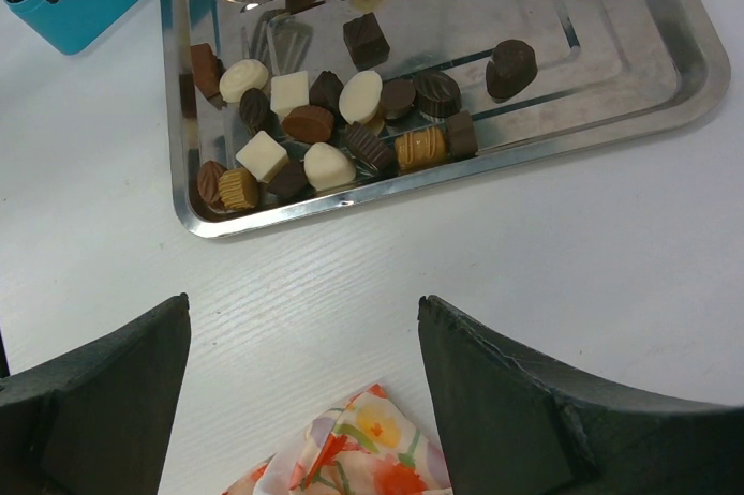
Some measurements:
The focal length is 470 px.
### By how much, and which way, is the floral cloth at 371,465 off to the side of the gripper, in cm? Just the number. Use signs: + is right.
+3.7

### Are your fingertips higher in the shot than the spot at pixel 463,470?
yes

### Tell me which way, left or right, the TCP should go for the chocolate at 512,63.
right

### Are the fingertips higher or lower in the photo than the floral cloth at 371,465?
higher

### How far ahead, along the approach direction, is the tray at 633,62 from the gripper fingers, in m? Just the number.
0.186

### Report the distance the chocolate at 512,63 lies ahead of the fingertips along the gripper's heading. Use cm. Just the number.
18.9

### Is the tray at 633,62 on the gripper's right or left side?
right

